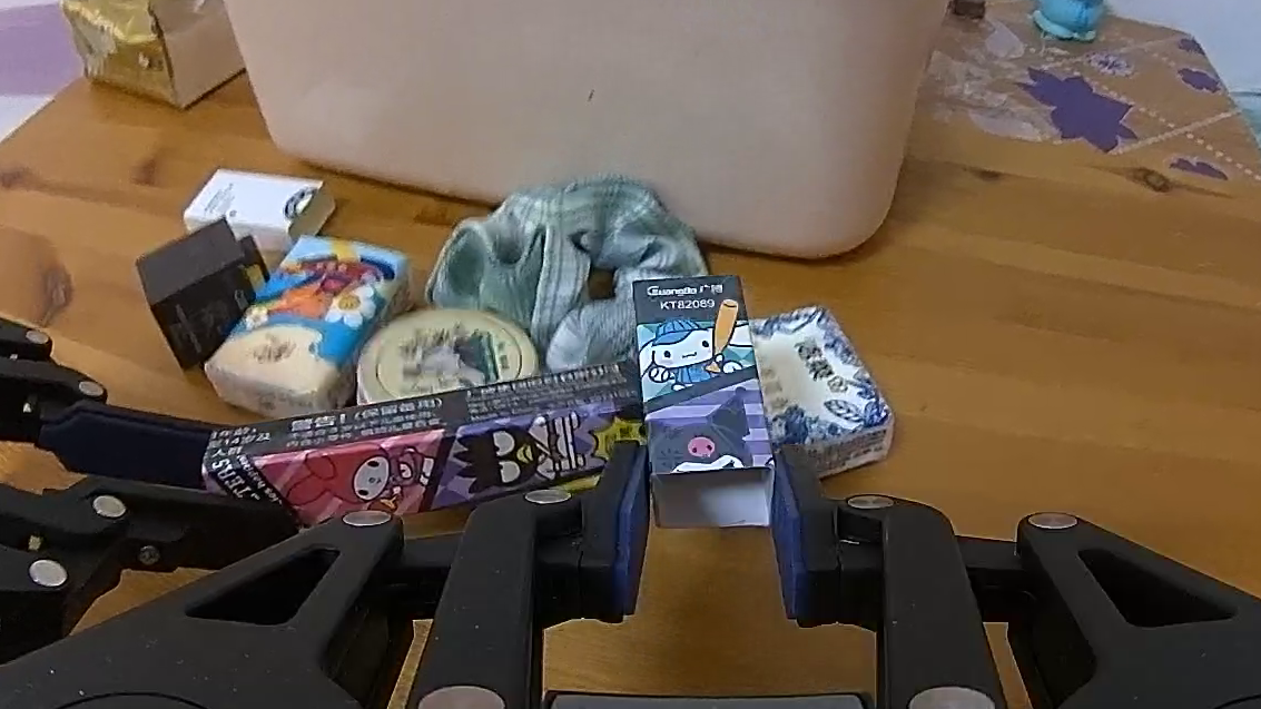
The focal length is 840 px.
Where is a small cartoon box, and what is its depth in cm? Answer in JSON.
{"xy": [703, 394], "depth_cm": 14.4}
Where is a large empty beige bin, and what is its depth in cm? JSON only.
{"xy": [598, 27], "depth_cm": 23.7}
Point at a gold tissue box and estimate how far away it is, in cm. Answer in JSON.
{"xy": [147, 27], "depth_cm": 36.6}
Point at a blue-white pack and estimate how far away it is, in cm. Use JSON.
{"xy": [820, 383], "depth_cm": 22.5}
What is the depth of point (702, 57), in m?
0.24
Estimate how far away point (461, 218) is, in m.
0.32
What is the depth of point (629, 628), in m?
0.19
